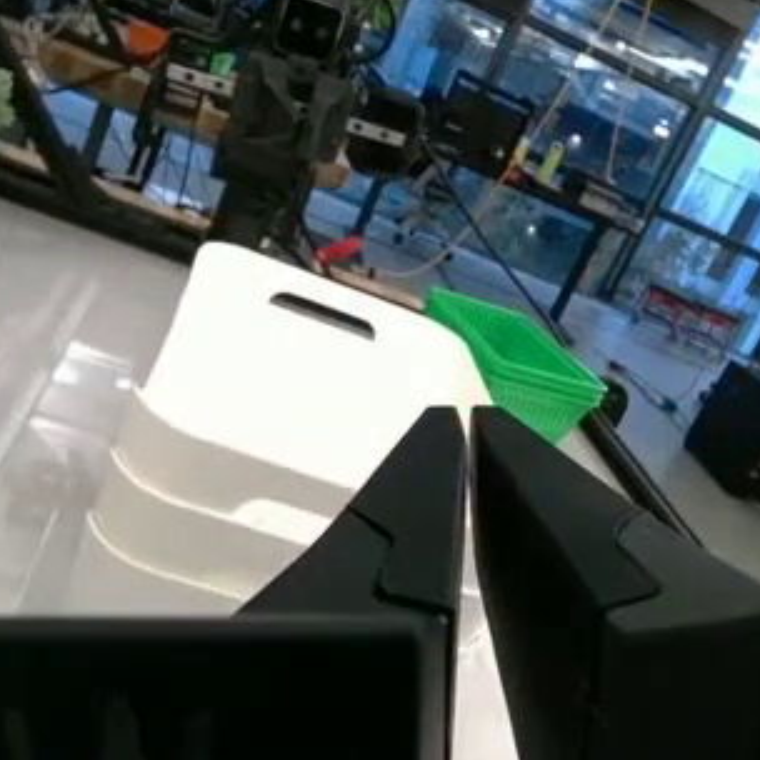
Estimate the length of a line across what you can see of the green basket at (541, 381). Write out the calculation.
Actual size: about 17.0 cm
Edge pixels: (431, 294), (582, 418)
Apparent size = sqrt((582 - 431)^2 + (418 - 294)^2) = 195 px
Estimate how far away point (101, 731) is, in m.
0.037
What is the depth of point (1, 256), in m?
0.591
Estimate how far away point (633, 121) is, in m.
4.551
